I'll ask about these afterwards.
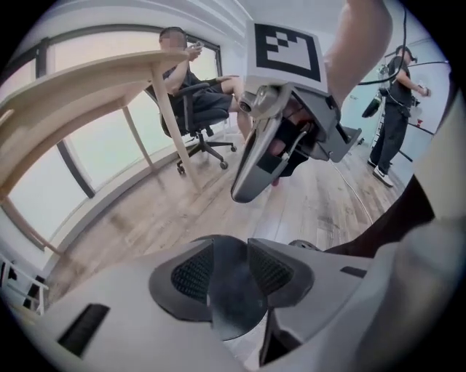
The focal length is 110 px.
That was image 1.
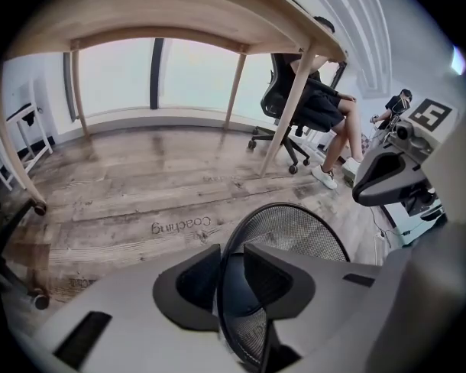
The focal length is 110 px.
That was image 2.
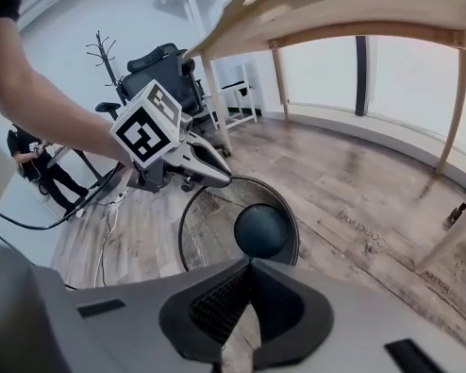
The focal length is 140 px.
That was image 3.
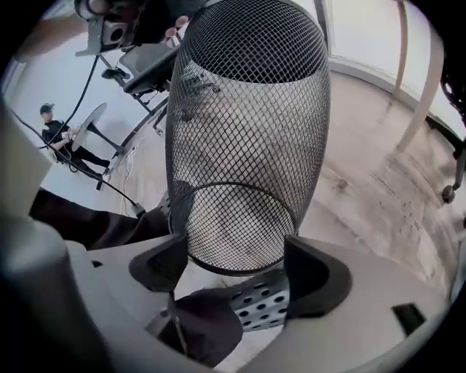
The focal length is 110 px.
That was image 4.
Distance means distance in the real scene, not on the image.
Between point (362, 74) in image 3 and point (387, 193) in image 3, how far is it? Measured point to point, point (387, 193) in image 3 and point (362, 74) in image 3 are 94.0 centimetres apart.
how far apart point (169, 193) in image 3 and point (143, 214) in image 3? Going straight from point (169, 193) in image 3 to point (143, 214) in image 3 covers 21.9 centimetres.
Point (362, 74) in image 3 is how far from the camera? The distance from the camera to point (362, 74) in image 3 is 63.7 centimetres.
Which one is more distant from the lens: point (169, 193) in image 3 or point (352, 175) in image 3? Ranking point (169, 193) in image 3 and point (352, 175) in image 3 by depth, the farther comes out as point (169, 193) in image 3.
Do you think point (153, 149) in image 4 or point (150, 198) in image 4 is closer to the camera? Out of point (153, 149) in image 4 and point (150, 198) in image 4, closest to the camera is point (150, 198) in image 4.
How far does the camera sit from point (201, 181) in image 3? Seen from the camera, point (201, 181) in image 3 lies at a depth of 23.5 centimetres.
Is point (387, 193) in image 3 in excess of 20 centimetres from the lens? yes
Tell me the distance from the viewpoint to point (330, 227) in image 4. The camera depth at point (330, 227) in image 4 is 19.3 centimetres.
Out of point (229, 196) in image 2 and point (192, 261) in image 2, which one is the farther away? As for point (229, 196) in image 2 and point (192, 261) in image 2, the farther away is point (229, 196) in image 2.
